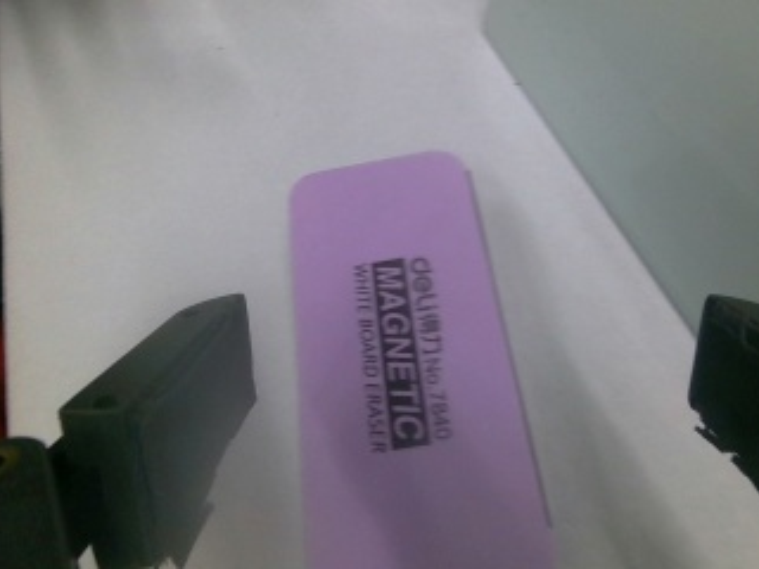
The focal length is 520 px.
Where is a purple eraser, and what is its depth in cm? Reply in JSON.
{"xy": [423, 494], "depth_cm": 10.6}
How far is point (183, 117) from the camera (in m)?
0.199
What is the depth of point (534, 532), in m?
0.101
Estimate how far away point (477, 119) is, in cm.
18.5
